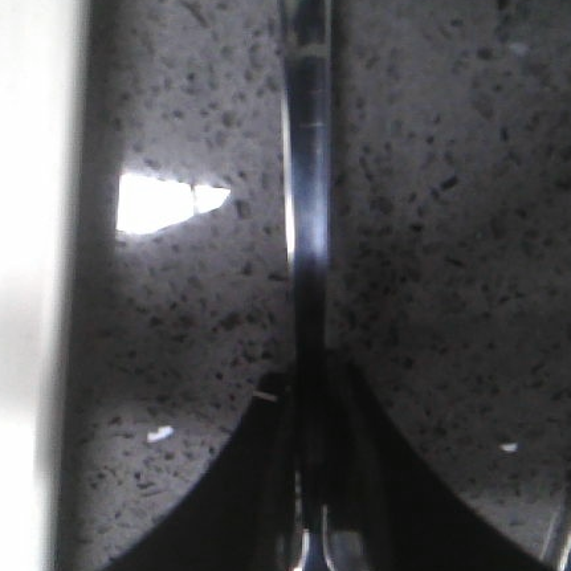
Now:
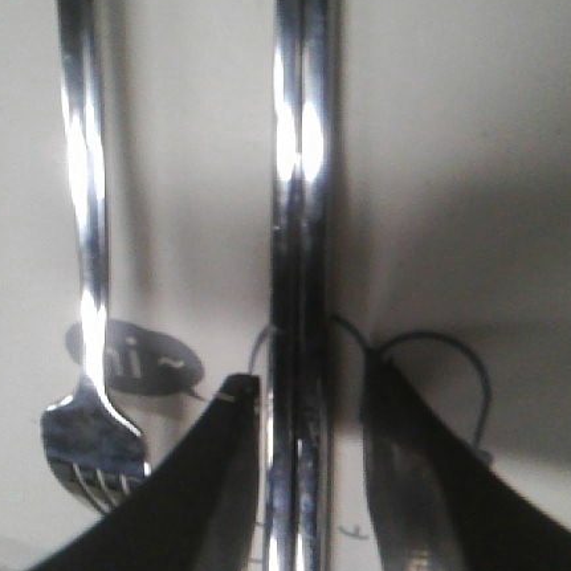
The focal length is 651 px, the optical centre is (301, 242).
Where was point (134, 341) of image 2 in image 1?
out of view
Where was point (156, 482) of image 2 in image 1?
on the gripper
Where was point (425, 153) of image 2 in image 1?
out of view
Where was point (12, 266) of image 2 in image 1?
out of view
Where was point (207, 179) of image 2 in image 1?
out of view
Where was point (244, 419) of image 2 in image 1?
on the gripper
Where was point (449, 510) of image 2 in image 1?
on the gripper
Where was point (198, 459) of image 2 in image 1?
on the gripper
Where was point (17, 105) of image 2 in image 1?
out of view
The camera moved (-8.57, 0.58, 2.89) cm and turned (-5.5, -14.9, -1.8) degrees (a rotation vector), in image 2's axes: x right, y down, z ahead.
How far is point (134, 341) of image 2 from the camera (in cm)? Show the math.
In image 1: out of view, so can't triangulate
Estimated depth ≈ 13.9 cm
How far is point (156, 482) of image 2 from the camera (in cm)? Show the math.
In image 1: it moves with the camera, so can't triangulate
Estimated depth ≈ 7.9 cm
